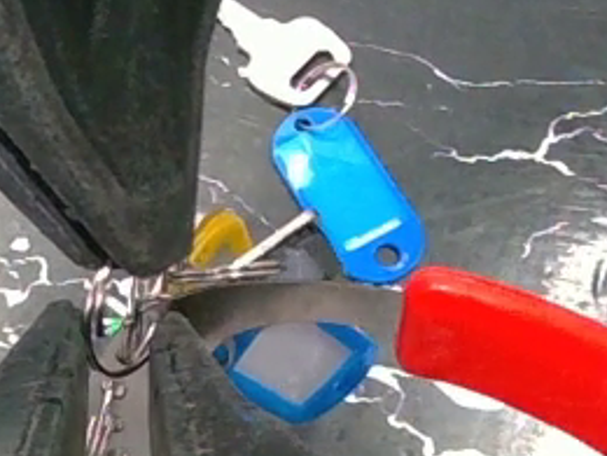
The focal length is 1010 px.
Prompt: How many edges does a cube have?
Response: A cube has twelve edges.

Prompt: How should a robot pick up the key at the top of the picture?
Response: It should grip the flat plastic tag attached to it, since that is easier to hold than the thin metal ring, and lift gently.

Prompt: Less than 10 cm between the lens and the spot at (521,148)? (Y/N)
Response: N.

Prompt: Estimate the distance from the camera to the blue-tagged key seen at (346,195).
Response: Approx. 24.4 cm.

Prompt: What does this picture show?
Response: Dark gripper fingers are closing around metal rings in a cluster of keys and colored tags, with a red-handled metal tool beside them, on a dark marble-patterned surface with white veins.

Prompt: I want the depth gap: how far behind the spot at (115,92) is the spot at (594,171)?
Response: Approx. 14.2 cm.

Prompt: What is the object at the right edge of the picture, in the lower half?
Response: It is a red handle, attached to a flat metal part that reaches toward the gripper.

